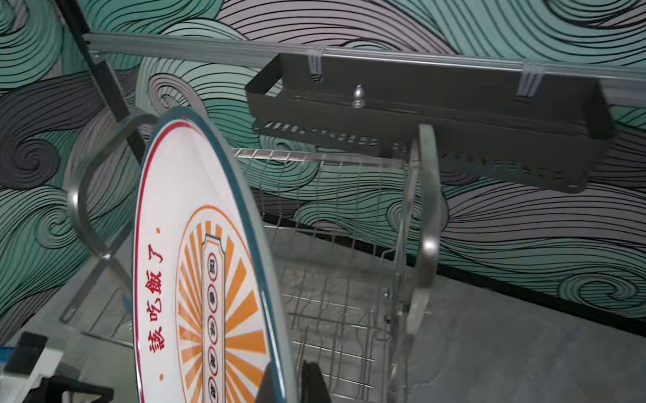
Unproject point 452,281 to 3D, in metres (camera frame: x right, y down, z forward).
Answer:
(0.250, 0.146, 0.659)

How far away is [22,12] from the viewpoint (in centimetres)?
54.4

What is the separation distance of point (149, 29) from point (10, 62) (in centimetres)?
26.4

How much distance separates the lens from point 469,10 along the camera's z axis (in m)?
0.412

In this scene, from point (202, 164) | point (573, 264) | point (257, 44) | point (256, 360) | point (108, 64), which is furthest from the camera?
point (108, 64)

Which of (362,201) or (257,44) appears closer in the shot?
(257,44)

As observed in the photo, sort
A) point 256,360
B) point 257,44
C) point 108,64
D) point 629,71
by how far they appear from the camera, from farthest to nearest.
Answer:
point 108,64, point 257,44, point 629,71, point 256,360

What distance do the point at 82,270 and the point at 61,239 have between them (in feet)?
0.285

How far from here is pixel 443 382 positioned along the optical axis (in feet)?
1.755

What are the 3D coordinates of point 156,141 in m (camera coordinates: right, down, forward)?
(-0.087, -0.029, 0.157)

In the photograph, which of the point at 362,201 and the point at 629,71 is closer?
the point at 629,71

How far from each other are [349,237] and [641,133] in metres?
0.489

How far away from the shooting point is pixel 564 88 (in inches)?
15.71

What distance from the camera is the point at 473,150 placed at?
0.358 metres

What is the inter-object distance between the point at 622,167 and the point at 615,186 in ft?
0.102

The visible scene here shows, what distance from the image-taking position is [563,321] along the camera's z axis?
601mm

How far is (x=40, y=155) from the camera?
621mm

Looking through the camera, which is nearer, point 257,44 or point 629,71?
point 629,71

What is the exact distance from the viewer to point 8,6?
522 millimetres

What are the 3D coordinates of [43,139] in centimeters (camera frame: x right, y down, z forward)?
(-59.7, -12.3, 62.0)

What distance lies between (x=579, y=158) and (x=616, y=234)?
0.308m

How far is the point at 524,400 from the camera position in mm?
518

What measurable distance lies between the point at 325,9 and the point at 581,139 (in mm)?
345
